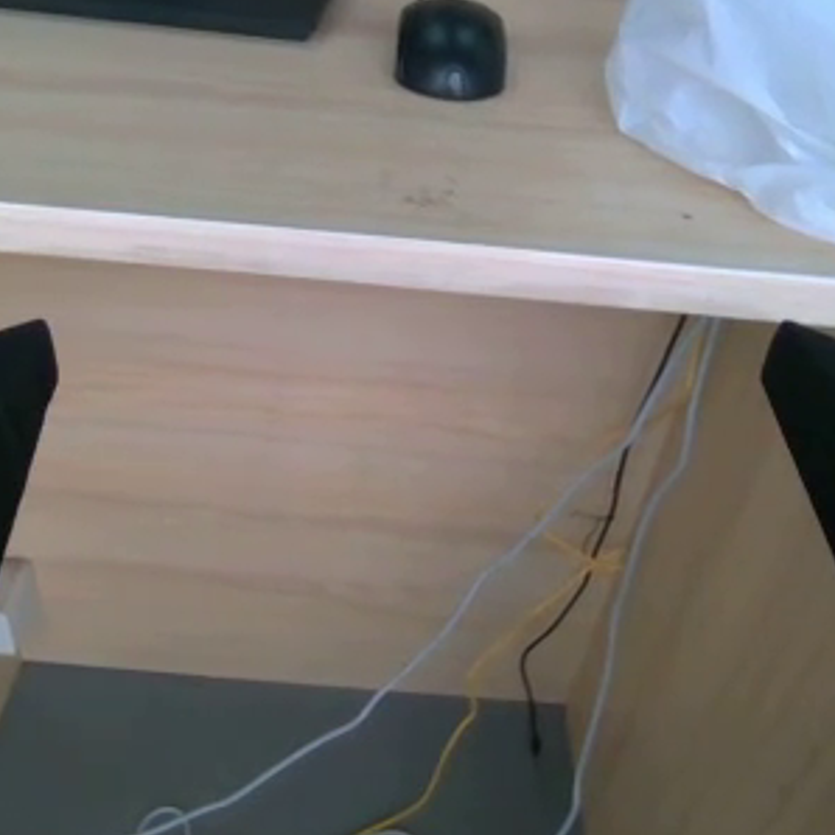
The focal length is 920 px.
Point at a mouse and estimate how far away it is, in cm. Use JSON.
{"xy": [452, 32], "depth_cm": 39.6}
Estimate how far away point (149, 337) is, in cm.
85.7
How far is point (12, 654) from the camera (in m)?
1.098
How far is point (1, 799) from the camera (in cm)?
103.6
